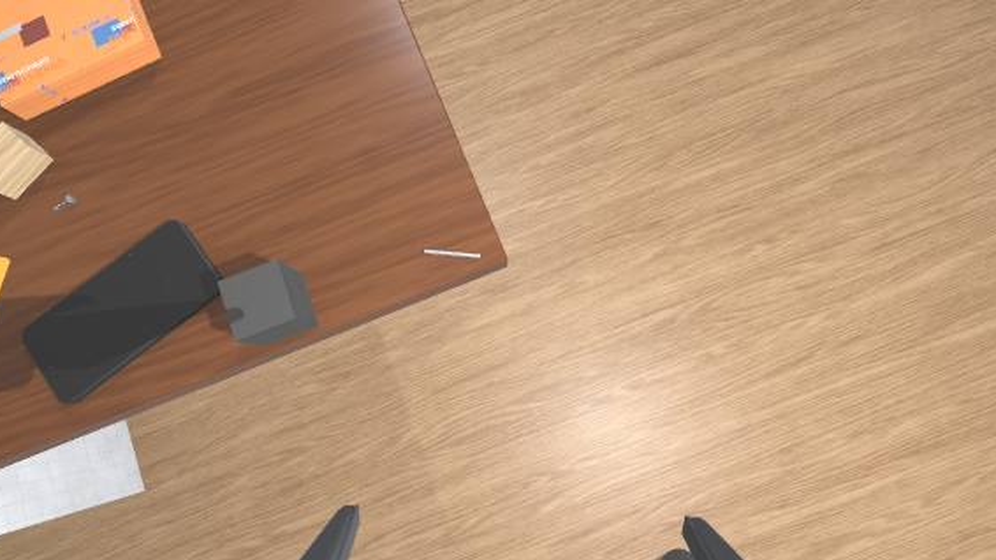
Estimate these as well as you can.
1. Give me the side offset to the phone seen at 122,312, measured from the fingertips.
left 288 millimeters
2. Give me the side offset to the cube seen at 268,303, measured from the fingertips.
left 155 millimeters
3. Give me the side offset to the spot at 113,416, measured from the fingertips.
left 294 millimeters
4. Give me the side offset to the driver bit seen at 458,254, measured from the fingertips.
left 26 millimeters
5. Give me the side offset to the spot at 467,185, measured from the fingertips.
left 20 millimeters
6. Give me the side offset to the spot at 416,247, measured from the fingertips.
left 59 millimeters
